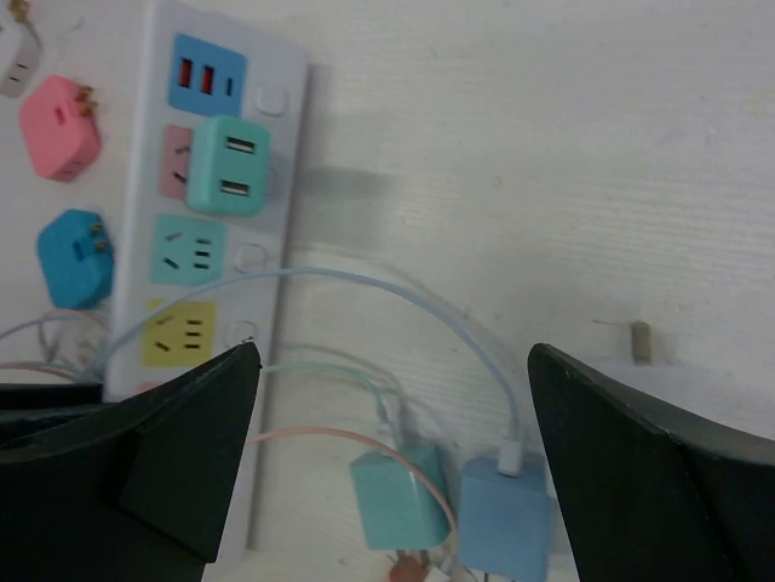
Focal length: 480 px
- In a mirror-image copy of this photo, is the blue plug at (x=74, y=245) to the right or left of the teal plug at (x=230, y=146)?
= right
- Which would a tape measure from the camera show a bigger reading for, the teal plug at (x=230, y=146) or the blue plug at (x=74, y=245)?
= the blue plug
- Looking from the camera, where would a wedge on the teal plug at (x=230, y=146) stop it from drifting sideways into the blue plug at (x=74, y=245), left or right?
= left
